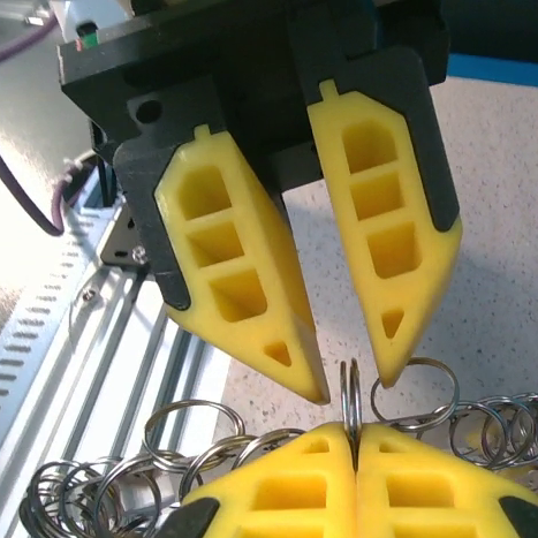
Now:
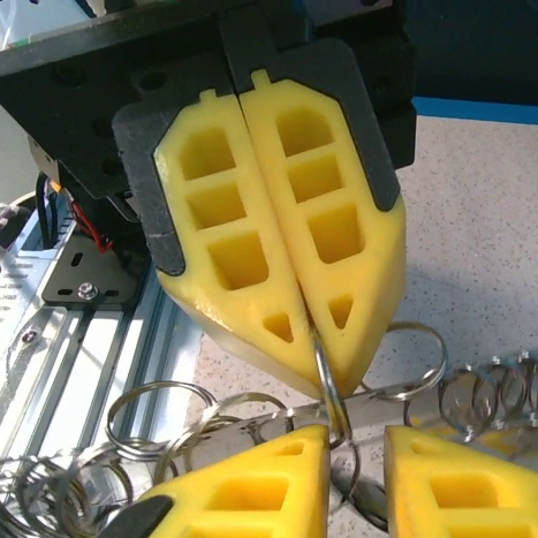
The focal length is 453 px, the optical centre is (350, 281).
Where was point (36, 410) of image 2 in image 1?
[93, 365]
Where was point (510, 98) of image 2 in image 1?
out of view
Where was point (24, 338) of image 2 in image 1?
[84, 296]
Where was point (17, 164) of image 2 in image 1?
[82, 117]
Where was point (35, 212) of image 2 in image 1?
[96, 170]
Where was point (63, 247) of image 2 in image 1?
[121, 207]
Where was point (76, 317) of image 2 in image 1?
[130, 278]
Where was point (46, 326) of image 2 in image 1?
[103, 286]
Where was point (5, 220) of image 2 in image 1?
[70, 177]
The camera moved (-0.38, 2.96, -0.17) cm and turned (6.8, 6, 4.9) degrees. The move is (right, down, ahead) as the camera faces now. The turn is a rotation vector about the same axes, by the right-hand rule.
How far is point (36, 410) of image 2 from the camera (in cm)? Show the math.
Match in image 1: (93, 365)
Lens distortion: small
Without the rotation = (93, 365) rotated by (-6.8, -6, -4.9) degrees = (27, 457)
Parallax in y = 457 − 410 = 47 px
Pixels from centre = 457 − 281 = 176 px
Depth = (focal length × move down − pixels from centre × move ahead) / parallax = (453 × 2.96 − 176 × (-0.17)) / 47 = (1340.88 − (-29.92)) / 47 = 1370.8 / 47 = 29.2 cm
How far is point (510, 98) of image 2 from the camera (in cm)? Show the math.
Match in image 1: out of view, so can't triangulate
Depth by eye ≈ 68.5 cm
